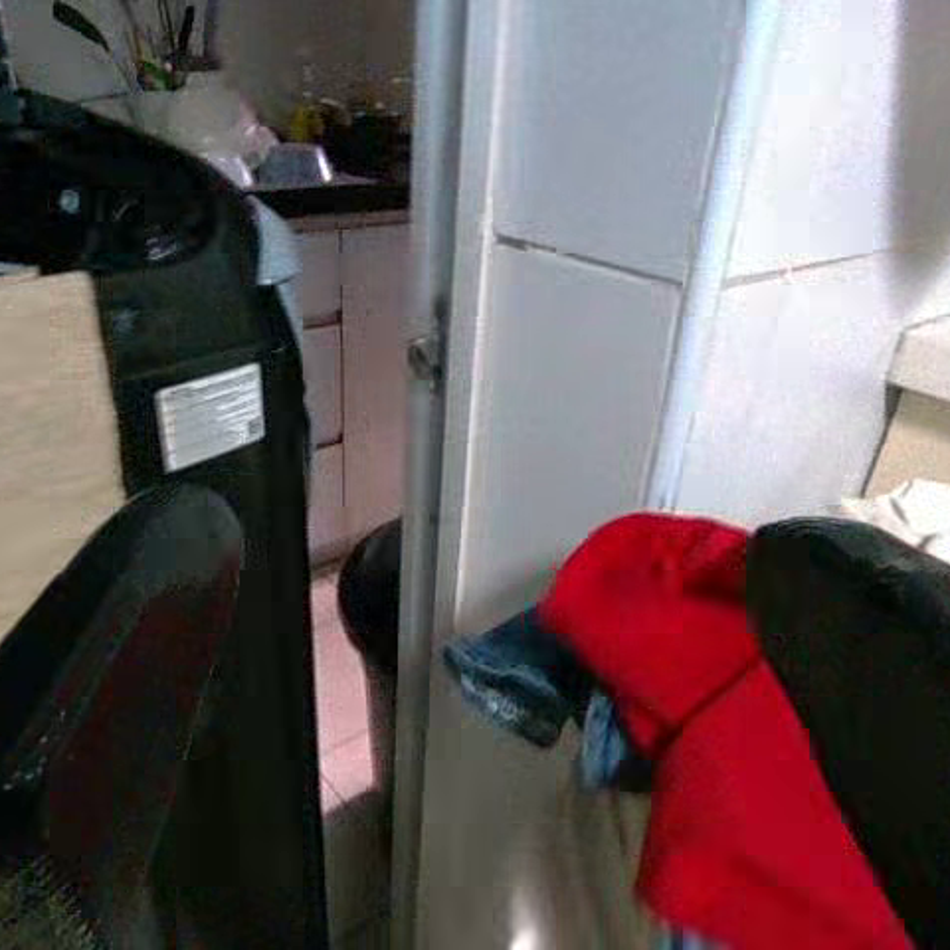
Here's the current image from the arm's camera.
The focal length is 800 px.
From the image, the width of the white label is estimated at 4.1 centimeters.
Comparing the red garment with the white label, the nearer to the camera is the red garment.
Going straight from the white label to the red garment covers 26.9 centimeters.
